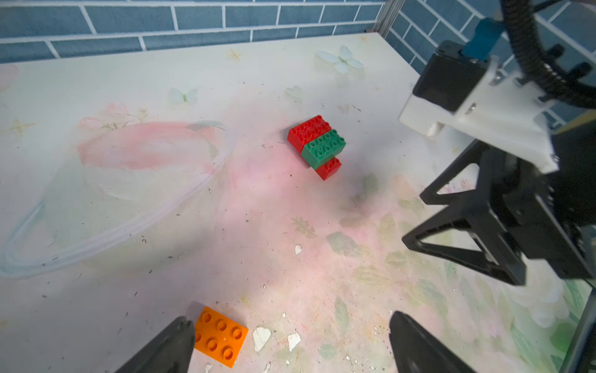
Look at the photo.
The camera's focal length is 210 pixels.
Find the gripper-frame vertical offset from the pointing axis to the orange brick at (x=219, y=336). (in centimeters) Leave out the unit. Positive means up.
-10.4
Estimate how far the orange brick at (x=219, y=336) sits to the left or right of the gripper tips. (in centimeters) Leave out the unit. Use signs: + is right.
-6.6
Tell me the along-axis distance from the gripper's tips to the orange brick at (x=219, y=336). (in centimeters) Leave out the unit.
5.6
